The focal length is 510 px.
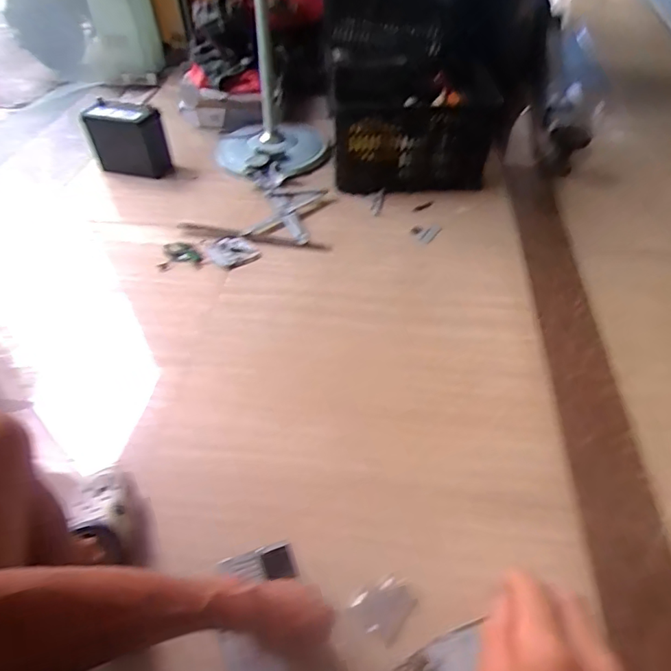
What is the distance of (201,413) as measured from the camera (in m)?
1.037

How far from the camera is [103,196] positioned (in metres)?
1.523

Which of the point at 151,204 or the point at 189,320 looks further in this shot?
the point at 151,204

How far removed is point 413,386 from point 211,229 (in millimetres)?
747

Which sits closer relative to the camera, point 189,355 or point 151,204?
point 189,355

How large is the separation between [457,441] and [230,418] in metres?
0.454

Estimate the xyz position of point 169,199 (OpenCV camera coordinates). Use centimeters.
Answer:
(-49.3, -40.2, 150.9)

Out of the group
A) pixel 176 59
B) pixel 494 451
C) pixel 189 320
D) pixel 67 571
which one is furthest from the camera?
pixel 176 59

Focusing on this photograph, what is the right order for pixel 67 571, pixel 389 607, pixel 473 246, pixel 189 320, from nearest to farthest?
pixel 67 571, pixel 389 607, pixel 189 320, pixel 473 246

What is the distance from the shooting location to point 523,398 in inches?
41.17

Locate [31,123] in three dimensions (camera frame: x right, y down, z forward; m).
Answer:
(-1.102, -0.769, 1.845)

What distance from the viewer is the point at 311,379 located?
112.1 centimetres

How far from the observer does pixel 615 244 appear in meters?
1.524

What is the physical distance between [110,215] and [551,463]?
131.0 cm

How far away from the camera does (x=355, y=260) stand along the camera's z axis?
138.1 cm

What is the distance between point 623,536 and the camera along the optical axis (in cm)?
86.7

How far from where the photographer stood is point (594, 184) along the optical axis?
1.722 m

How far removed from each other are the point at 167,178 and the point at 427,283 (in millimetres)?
886

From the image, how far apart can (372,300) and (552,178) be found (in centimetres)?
86.5

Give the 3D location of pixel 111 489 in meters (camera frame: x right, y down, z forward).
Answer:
(-0.372, 0.255, 0.845)

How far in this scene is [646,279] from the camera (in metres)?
1.423

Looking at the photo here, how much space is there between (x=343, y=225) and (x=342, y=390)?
581 millimetres

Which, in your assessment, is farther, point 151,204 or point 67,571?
point 151,204
